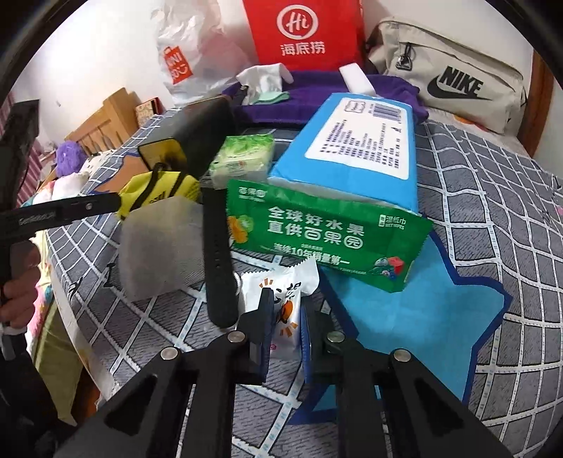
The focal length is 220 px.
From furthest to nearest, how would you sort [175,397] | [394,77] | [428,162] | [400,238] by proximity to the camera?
[394,77] > [428,162] > [400,238] > [175,397]

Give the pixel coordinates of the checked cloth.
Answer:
(493, 197)

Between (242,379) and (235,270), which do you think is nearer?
(242,379)

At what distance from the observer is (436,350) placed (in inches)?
3.67

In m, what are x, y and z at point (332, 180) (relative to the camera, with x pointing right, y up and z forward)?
(0.025, 0.032, 0.112)

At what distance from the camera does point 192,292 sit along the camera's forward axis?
0.486 ft

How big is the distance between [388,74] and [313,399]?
19.22 inches

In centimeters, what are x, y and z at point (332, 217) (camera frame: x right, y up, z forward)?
(2.6, 1.2, 11.6)

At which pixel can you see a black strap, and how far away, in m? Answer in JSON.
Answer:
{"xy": [218, 254], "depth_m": 0.158}

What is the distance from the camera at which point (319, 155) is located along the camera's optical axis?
12.5cm

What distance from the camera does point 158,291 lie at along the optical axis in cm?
15.3

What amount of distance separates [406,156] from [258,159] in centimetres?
12.2

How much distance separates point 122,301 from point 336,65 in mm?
505

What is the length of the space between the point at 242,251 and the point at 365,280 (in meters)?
0.09

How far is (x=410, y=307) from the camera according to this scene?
0.381 feet

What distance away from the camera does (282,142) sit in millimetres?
241

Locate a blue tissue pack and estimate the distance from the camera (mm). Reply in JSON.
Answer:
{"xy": [359, 148], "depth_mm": 123}

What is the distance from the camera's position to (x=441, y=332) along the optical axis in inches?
3.89

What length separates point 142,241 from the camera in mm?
162

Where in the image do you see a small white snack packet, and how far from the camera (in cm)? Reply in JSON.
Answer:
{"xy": [282, 282], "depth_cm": 12.4}
